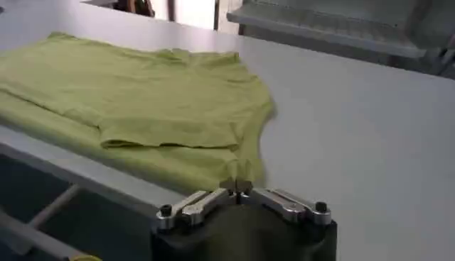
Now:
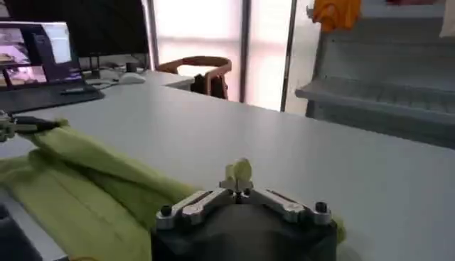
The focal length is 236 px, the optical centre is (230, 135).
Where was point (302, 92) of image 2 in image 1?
[233, 16]
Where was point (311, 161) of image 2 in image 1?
[241, 68]
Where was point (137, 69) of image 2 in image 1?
out of view
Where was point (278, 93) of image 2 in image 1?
[208, 20]
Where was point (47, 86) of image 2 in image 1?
out of view
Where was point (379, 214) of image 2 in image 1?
[290, 100]
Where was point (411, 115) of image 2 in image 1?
[323, 38]
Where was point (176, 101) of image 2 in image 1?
[100, 19]
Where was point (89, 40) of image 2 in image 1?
out of view
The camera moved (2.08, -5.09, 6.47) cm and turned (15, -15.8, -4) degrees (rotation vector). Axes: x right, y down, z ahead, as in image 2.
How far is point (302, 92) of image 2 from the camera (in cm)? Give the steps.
Match in image 1: (233, 16)
Lens distortion: small
Corrected for the turn = (233, 16) rotated by (-15, 15.8, 4) degrees = (303, 85)
Parallax in y = 85 - 92 = -7 px, too small to triangulate
Estimated depth ~ 115.1 cm
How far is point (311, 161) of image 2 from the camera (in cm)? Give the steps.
Match in image 1: (241, 68)
Lens distortion: small
Corrected for the turn = (241, 68) rotated by (-15, 15.8, 4) degrees = (310, 133)
Parallax in y = 133 - 161 = -28 px
Pixels from centre = 133 - 135 = -2 px
Depth = (focal length * move down - pixels from centre * move ahead) / parallax = (236 * (-5.09) - (-2) * 6.47) / (-28) = (-1201.24 - (-12.94)) / (-28) = -1188.3 / (-28) = 42.4 cm
